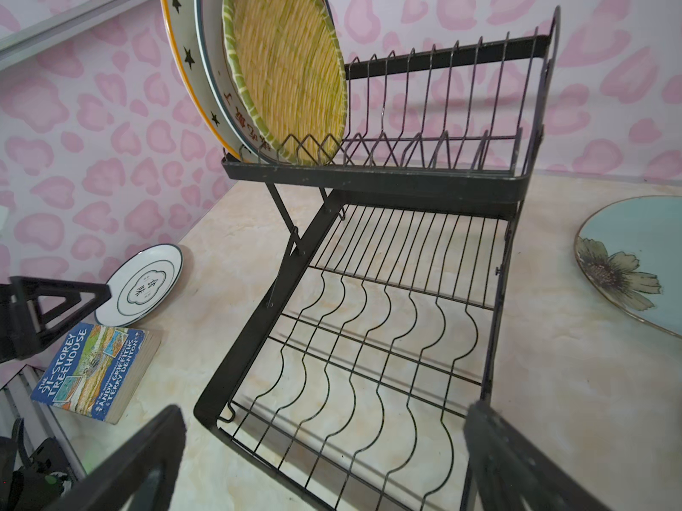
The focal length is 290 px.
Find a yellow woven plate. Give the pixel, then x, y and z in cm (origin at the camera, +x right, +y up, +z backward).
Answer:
(291, 75), at (-5.3, 17.7, -29.8)

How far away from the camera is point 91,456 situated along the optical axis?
1.272ft

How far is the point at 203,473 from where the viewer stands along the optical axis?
342 millimetres

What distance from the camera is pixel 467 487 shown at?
0.27 meters

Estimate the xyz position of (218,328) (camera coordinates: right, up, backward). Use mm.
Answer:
(-211, -118, -474)

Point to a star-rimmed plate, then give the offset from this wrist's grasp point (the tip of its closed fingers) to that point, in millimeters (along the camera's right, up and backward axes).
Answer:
[189, 84], offset (-111, 175, -122)

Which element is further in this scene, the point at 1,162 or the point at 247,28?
the point at 1,162

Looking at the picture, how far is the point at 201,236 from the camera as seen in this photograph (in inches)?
25.82

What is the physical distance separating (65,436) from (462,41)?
33.63 inches

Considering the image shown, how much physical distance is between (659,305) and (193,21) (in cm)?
52.8

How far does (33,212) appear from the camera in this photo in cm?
50.1

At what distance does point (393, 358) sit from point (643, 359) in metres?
0.25

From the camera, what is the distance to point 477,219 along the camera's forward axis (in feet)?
1.60

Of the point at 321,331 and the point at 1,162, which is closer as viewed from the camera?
the point at 321,331

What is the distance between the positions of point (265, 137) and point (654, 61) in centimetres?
49.9

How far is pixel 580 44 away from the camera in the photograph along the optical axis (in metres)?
0.41

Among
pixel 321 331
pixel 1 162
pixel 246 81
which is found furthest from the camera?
pixel 1 162

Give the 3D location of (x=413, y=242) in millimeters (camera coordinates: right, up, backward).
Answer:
(115, 20, -477)

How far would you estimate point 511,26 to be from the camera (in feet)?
1.41
